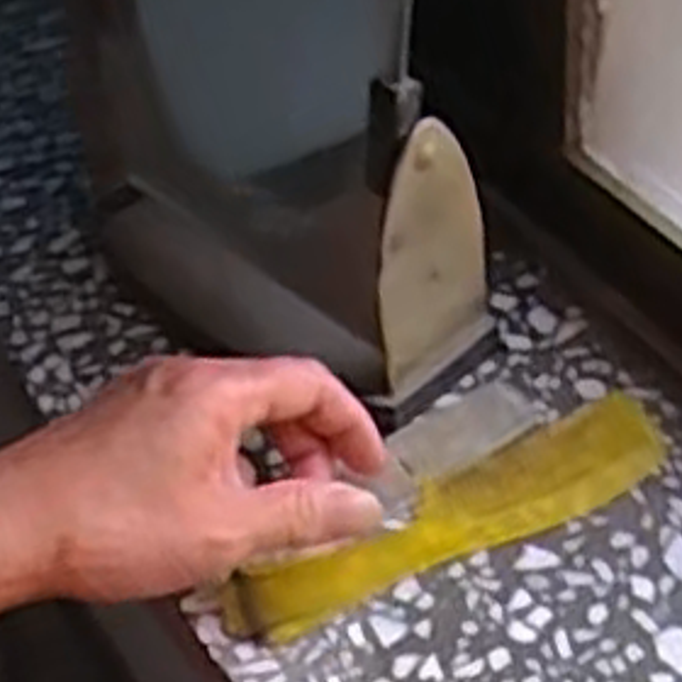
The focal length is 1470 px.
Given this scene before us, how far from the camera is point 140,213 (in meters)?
0.601

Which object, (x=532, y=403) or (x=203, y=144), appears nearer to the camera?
(x=532, y=403)

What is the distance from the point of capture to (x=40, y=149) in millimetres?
645

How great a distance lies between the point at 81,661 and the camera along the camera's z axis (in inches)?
55.81

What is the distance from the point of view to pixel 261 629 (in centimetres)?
45.9

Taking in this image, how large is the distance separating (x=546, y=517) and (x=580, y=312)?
3.74 inches

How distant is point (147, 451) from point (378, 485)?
0.305 ft

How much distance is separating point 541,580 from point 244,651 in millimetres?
96

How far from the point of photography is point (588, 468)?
0.492m

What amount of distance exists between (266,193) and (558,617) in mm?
232

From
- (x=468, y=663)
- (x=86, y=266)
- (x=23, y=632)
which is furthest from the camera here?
(x=23, y=632)

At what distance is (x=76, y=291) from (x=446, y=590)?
0.202 m

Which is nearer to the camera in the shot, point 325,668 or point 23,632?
point 325,668

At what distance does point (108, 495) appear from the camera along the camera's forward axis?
41.5 centimetres

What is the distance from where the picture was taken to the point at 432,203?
1.525 ft

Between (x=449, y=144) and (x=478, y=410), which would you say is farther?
(x=478, y=410)

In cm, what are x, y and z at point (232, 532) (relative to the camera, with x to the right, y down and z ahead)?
(-3.1, 5.5, 42.8)

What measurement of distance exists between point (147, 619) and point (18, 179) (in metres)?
0.810

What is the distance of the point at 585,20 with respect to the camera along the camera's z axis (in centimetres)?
49.6

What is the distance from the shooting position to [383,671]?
0.447 meters

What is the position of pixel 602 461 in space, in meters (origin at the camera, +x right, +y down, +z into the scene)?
(0.089, 0.041, 0.493)

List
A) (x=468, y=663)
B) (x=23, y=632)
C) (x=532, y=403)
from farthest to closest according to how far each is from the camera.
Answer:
(x=23, y=632) > (x=532, y=403) > (x=468, y=663)

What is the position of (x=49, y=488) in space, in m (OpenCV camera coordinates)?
(-0.081, 0.041, 0.414)
